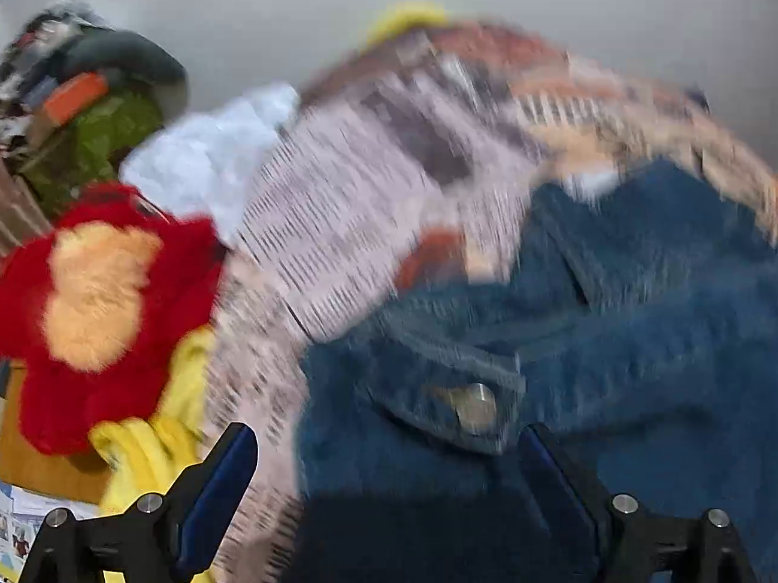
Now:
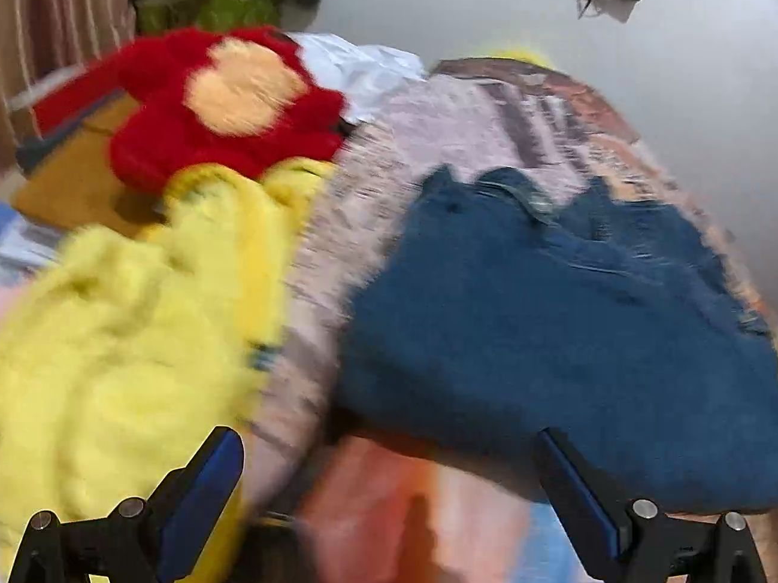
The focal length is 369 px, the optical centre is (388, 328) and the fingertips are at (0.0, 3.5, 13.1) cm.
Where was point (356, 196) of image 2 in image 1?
[246, 396]
